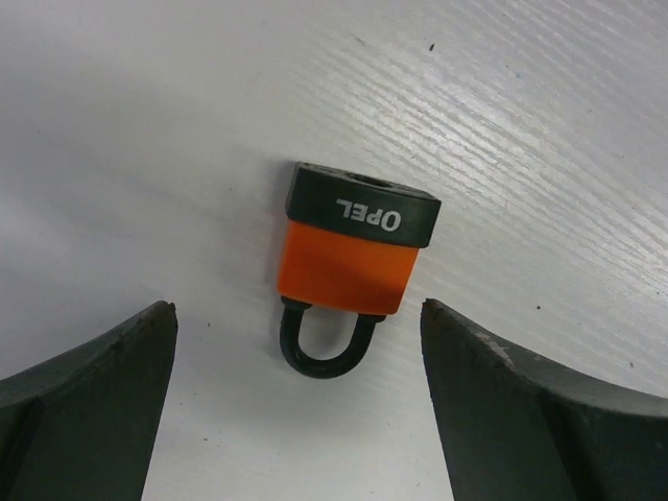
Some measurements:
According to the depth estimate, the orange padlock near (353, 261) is 14 cm from the camera.
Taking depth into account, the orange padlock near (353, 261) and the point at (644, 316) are 13 cm apart.
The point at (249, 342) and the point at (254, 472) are 6 cm apart.
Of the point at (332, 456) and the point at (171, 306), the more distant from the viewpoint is the point at (332, 456).
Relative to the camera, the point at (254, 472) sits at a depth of 17 cm.
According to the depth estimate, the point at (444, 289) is 17 cm from the camera.
